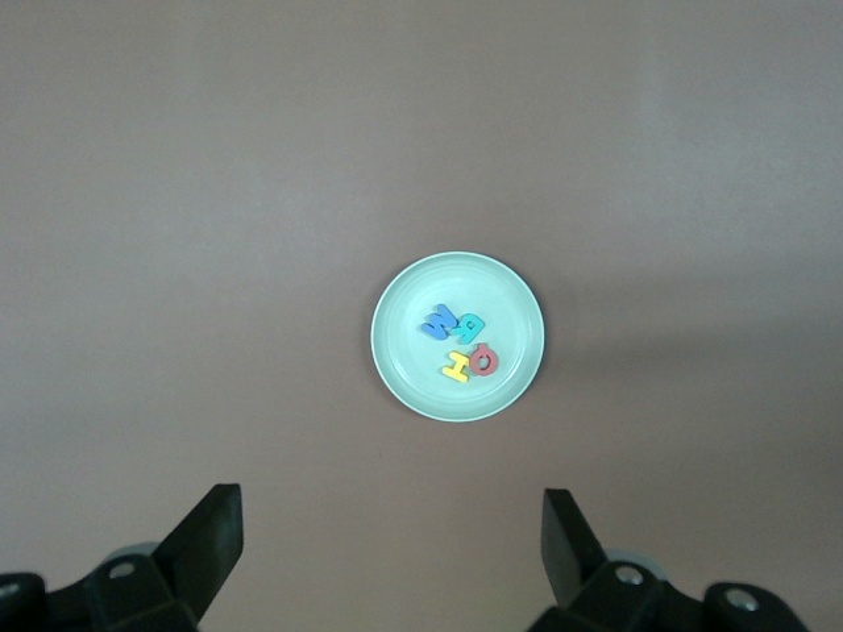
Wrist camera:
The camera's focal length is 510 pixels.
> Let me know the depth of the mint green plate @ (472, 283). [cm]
60.2 centimeters
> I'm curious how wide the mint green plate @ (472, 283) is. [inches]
7.8 inches
